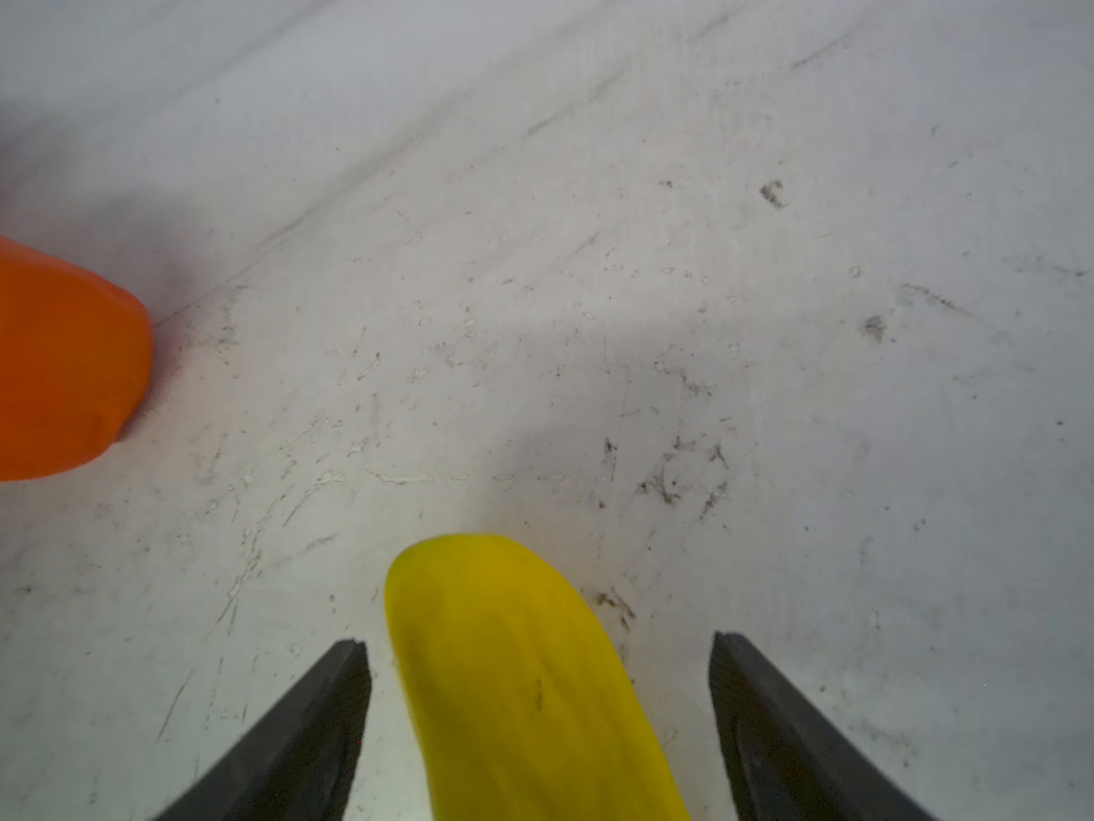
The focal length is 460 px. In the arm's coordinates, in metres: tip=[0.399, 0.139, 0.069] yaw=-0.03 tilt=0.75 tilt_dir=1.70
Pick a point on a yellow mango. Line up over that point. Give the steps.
Yellow mango: at (536, 733)
Spot straight below the gripper: (532, 654)
Offset right in the picture ≈ 0.000 m
Offset up in the picture ≈ -0.014 m
Picture right, in the arm's axes = (cos(yaw), sin(yaw)) = (cos(-0.03), sin(-0.03)) = (1.000, -0.030)
Picture up, in the arm's axes = (-sin(yaw), cos(yaw)) = (0.030, 1.000)
Move = offset right · picture right + offset up · picture up = 0.000 · (1.000, -0.030) + (-0.014) · (0.030, 1.000) = (0.000, -0.014) m
Target = tip + move = (0.399, 0.139) + (0.000, -0.014) = (0.399, 0.125) m
Distance to move = √(0.000² + (-0.014)²) = 0.014 m
Lined up already (within 0.02 m)? 0.014 < 0.02, so yes
